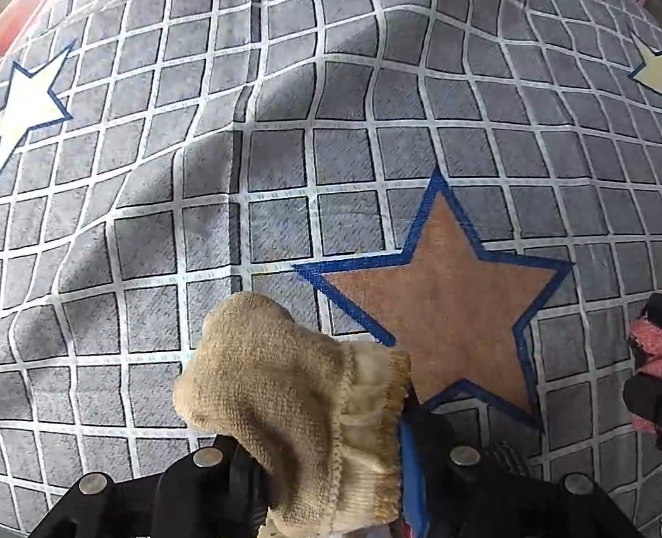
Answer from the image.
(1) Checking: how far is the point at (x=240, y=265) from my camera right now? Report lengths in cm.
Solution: 20.6 cm
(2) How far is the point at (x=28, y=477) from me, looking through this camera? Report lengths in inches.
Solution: 6.8 in
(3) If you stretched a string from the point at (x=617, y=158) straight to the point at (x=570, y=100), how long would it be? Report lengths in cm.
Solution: 5.8 cm
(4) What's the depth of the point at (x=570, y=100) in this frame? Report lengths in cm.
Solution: 24.0 cm
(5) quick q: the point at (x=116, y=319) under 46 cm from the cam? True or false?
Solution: True
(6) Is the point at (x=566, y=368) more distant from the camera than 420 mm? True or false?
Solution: False
